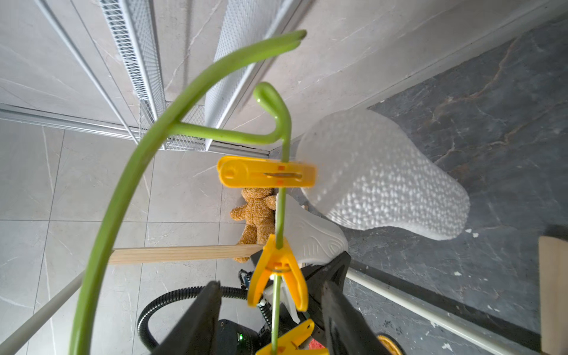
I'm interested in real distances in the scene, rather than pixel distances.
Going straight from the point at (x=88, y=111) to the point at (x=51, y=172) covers 0.22 metres.
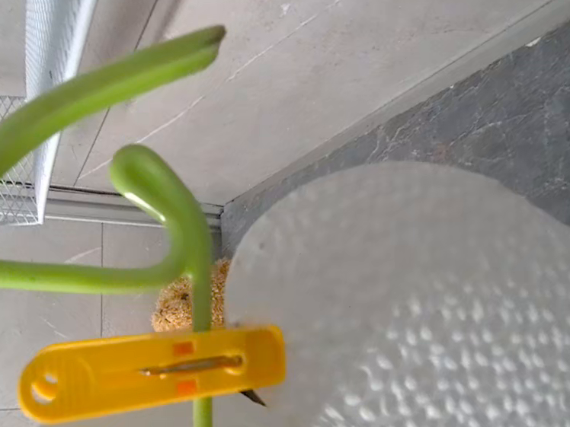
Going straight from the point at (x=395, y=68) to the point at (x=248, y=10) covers 0.13 metres.
